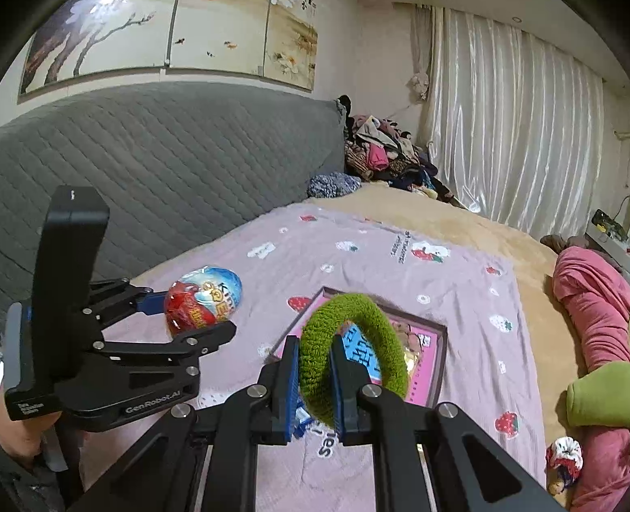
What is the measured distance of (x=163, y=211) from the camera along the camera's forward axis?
0.66 metres

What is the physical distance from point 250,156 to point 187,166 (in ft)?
1.03

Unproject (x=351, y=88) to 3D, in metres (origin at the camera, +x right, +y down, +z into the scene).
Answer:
(0.373, -1.746, 2.133)

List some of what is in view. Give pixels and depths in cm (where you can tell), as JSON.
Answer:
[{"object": "grey quilted headboard", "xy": [163, 157], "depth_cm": 62.5}, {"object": "green hair tie", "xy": [354, 356]}, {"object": "bunched pink blanket", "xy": [594, 295]}]

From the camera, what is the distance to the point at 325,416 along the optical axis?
0.10 meters

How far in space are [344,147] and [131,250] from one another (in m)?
1.60

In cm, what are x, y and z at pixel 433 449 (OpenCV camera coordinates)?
(3.5, 5.5, 4.9)

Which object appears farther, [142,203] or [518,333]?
[142,203]

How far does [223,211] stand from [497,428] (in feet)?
3.36

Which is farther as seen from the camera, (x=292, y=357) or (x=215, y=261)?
(x=215, y=261)

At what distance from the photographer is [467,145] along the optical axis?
1921 mm

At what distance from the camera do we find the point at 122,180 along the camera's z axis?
520 millimetres

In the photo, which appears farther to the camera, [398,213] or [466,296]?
[398,213]

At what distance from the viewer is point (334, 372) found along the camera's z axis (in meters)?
0.09

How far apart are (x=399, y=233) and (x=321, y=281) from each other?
1.476ft

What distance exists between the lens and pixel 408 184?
5.844ft

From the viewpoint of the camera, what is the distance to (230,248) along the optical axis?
74.6 centimetres

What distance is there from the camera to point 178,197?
2.316ft
